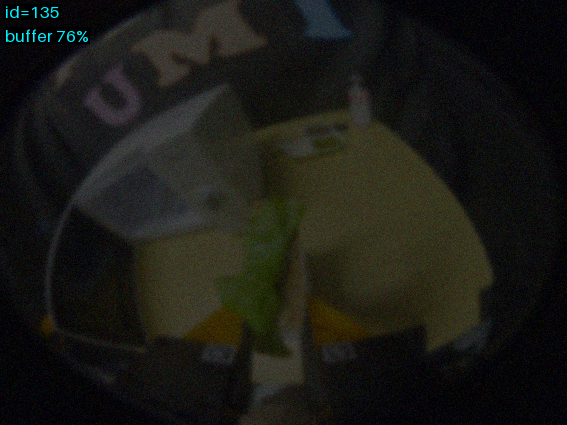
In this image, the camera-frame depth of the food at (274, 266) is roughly 4.5 inches.
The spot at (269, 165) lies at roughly 18.3 inches from the camera.
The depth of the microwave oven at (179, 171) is 8.3 inches.
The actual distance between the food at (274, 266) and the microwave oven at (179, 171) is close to 7.4 inches.
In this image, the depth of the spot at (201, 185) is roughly 9.3 inches.
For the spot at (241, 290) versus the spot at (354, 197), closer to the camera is the spot at (241, 290).
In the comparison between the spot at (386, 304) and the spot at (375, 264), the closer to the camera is the spot at (386, 304).
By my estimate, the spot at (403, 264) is 9.3 inches from the camera.
